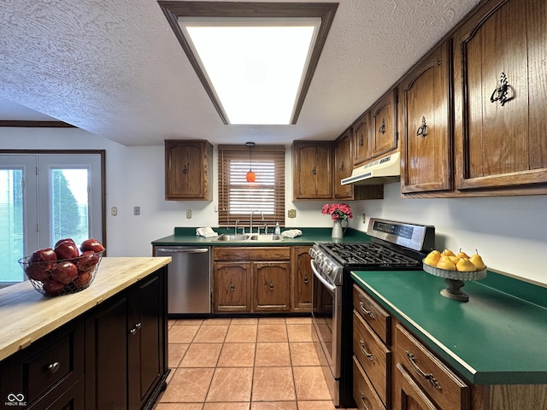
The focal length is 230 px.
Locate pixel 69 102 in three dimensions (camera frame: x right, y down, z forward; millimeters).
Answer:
(-1621, -812, 1814)

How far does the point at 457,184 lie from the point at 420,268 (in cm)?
69

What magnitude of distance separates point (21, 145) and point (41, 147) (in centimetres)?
25

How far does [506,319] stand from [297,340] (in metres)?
1.75

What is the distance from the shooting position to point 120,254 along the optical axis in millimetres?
3209

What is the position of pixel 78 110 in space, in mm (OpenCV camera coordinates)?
(-1685, -815, 1969)

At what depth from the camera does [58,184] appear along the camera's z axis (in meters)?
3.13

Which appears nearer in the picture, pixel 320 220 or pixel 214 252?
pixel 214 252

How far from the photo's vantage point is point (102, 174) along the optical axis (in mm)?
3158

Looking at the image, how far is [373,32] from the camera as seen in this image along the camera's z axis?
1074mm

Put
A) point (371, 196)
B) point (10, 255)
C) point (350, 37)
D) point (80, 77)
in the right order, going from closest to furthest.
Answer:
1. point (350, 37)
2. point (80, 77)
3. point (371, 196)
4. point (10, 255)

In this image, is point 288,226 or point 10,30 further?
point 288,226

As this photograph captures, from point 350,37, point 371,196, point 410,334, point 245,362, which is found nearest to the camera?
point 410,334

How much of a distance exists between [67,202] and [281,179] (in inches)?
117

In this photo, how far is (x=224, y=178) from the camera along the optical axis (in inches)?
126

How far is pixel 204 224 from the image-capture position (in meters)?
3.21

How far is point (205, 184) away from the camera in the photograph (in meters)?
2.88

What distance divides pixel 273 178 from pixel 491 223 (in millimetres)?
2378

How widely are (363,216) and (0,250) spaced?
4.85 m

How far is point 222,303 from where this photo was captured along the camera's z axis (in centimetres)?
265

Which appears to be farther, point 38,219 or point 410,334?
point 38,219

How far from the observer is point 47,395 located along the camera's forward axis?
2.53 feet

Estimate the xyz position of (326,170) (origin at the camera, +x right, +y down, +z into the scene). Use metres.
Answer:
(0.68, -0.45, 2.95)
